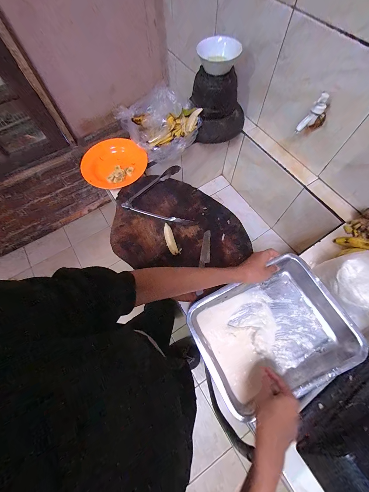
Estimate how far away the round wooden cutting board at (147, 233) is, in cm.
55.4
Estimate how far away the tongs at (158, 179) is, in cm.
58.8
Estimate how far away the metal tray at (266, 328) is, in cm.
43.3
